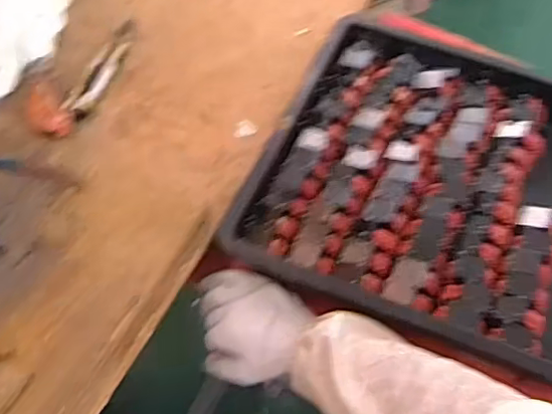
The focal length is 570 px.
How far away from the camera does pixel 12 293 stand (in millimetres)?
579

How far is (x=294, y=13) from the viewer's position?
0.79 meters

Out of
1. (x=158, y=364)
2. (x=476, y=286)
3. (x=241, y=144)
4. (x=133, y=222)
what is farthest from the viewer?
(x=158, y=364)

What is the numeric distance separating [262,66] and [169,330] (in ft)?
2.20

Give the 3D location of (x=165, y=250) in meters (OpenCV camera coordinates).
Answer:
(-0.110, 0.044, 0.592)

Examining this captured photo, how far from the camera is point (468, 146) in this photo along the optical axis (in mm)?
649

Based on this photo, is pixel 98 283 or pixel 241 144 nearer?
pixel 98 283

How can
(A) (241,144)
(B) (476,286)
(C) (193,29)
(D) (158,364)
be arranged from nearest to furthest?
(B) (476,286) → (A) (241,144) → (C) (193,29) → (D) (158,364)

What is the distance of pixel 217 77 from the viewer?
74.3cm

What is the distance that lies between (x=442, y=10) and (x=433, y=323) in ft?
5.07

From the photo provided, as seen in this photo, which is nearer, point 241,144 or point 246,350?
point 246,350

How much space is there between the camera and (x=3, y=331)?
0.56 meters

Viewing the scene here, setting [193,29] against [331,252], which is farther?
[193,29]

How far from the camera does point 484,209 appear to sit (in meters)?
0.60

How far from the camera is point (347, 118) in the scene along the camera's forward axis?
685 mm

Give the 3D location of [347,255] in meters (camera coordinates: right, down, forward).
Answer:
(0.078, 0.052, 0.602)

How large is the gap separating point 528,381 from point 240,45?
54.1 centimetres

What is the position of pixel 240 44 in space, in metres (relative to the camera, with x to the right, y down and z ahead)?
(-0.045, -0.220, 0.768)

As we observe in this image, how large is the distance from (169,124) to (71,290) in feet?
0.76

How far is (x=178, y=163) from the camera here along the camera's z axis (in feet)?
2.20

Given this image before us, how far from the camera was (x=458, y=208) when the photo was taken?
24.43 inches

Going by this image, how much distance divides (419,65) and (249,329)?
40.0 cm

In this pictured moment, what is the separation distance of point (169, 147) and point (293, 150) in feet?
0.48
